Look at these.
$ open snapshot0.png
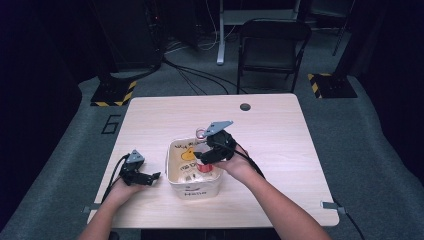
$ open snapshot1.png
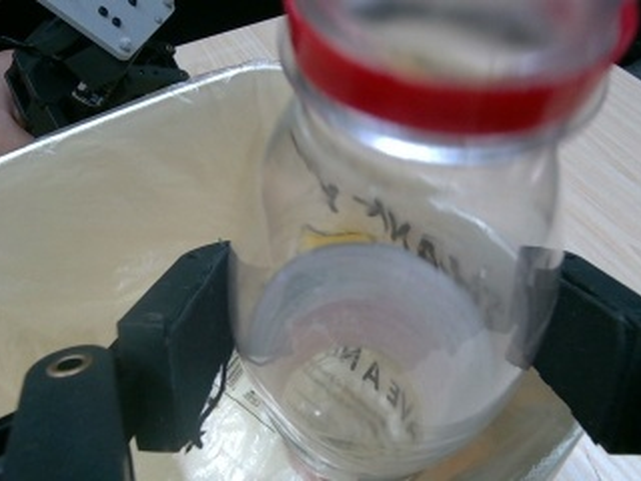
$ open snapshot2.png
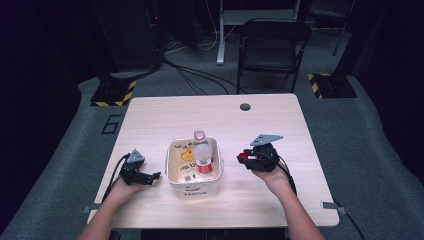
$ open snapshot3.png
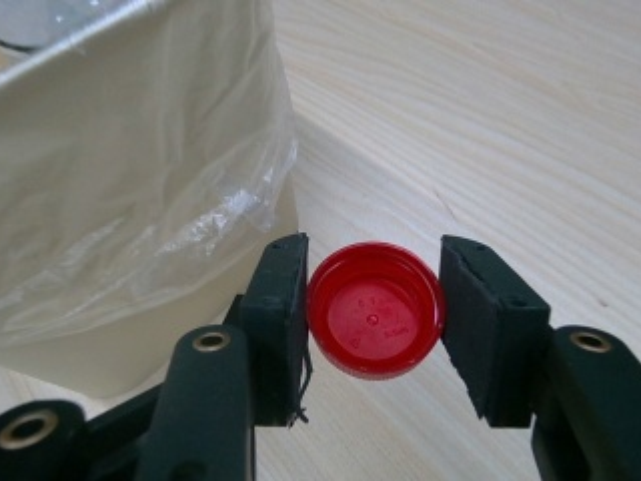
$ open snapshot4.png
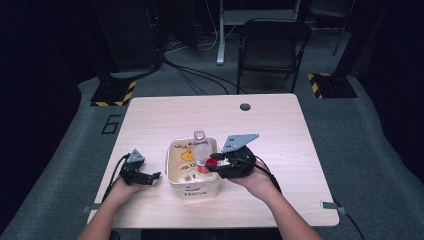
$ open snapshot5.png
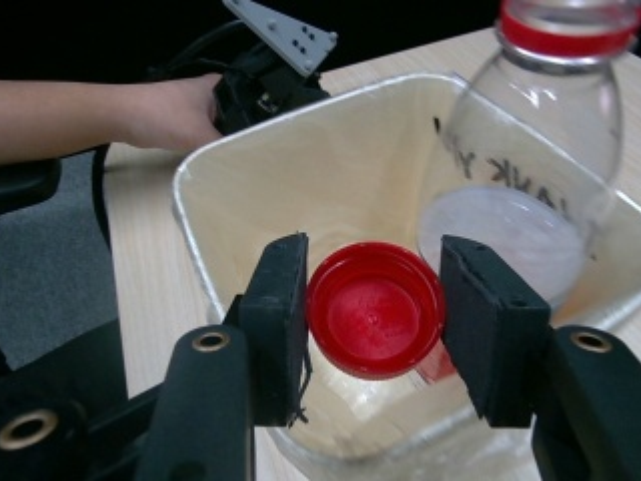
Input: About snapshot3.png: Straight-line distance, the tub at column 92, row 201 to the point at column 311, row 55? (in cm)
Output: Roughly 25.3 cm.
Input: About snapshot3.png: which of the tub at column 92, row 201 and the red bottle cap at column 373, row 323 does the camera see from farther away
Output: The tub.
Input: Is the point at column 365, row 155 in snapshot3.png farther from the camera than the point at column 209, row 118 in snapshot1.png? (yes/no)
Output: Yes.
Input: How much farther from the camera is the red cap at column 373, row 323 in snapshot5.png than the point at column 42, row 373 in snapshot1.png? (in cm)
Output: 3.2 cm.
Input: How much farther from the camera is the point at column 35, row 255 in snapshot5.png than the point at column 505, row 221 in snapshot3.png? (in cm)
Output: 99.5 cm.
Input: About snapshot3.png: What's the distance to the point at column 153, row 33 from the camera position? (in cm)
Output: Roughly 11.0 cm.
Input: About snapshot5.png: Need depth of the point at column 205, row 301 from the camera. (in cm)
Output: Roughly 32.7 cm.
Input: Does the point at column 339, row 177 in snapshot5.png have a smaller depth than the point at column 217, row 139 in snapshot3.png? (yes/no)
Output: No.
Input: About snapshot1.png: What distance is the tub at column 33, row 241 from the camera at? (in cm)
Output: Roughly 15.6 cm.
